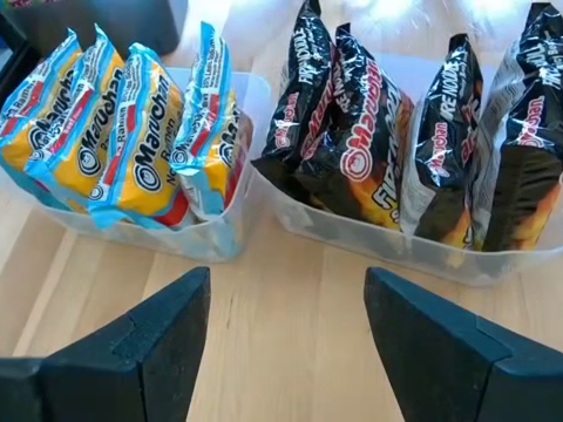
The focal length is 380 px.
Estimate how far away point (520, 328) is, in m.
0.253
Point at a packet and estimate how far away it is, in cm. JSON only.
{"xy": [436, 185], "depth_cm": 19.6}
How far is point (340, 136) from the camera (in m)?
0.232
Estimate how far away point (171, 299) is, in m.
0.083
